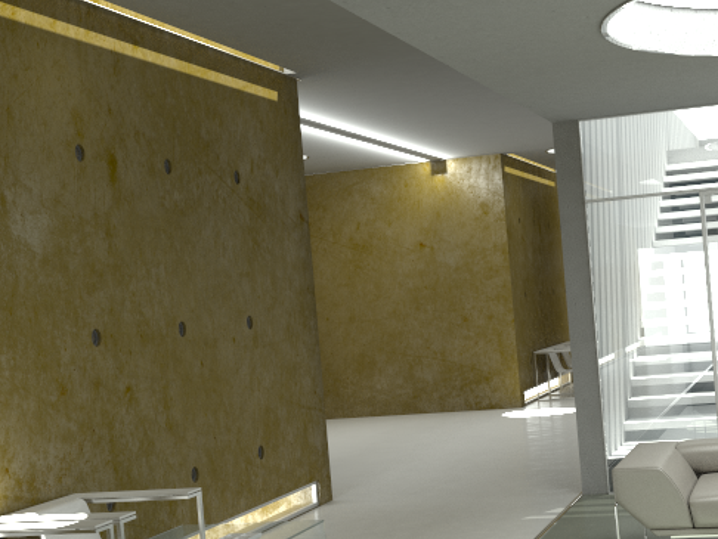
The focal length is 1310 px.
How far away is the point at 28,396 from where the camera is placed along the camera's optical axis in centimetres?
657

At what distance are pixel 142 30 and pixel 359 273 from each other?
380 inches

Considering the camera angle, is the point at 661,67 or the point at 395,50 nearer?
the point at 661,67

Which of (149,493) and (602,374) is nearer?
(149,493)

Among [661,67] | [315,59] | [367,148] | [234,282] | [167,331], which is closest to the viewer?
[661,67]

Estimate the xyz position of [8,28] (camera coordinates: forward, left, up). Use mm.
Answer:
(6714, 1731, 1191)

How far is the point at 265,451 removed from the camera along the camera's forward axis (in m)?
9.13

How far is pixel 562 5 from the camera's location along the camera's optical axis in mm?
5530

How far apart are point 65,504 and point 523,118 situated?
27.3ft

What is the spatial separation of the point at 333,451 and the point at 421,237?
4.32m

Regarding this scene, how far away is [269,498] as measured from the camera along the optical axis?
9131 millimetres

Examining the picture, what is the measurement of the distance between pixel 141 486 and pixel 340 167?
10.0 meters

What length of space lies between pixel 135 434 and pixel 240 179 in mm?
2330

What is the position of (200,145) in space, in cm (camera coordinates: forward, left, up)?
(862, 102, 80)

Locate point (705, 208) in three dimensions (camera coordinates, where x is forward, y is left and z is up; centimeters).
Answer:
(902, -242, 43)

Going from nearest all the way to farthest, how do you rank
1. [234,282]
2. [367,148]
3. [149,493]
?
1. [149,493]
2. [234,282]
3. [367,148]

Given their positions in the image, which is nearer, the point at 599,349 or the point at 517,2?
the point at 517,2

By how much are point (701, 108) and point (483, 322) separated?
8.10 meters

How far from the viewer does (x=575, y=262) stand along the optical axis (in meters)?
9.36

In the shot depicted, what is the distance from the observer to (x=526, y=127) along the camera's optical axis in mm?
14438

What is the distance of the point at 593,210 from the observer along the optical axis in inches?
367

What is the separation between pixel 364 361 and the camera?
57.3ft

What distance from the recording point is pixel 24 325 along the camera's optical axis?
6591 millimetres
